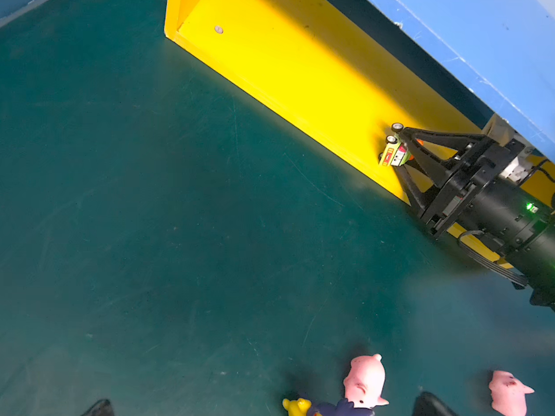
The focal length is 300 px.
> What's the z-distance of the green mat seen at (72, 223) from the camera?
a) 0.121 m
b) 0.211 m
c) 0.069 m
b)
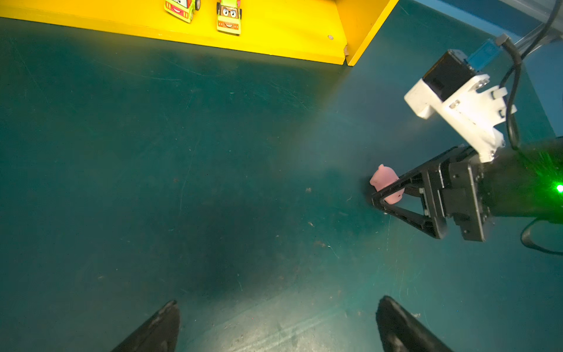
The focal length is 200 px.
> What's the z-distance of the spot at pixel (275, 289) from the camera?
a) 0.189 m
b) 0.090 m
a)
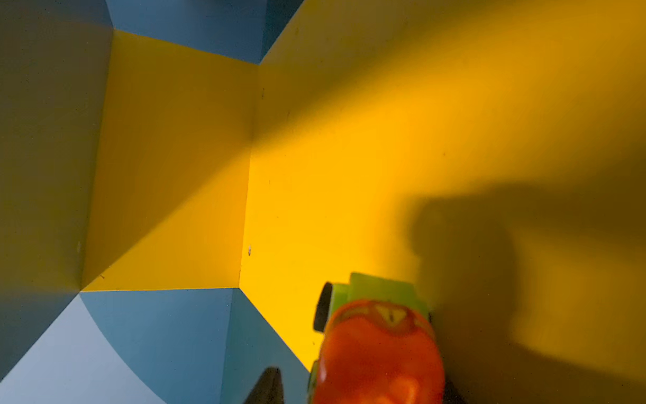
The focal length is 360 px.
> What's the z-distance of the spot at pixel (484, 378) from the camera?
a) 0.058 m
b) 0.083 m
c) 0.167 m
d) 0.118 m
b)
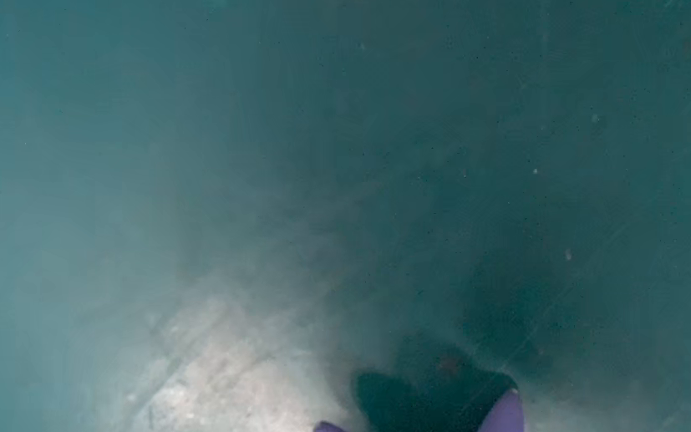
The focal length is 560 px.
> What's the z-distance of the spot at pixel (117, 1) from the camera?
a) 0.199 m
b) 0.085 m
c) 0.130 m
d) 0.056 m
c)
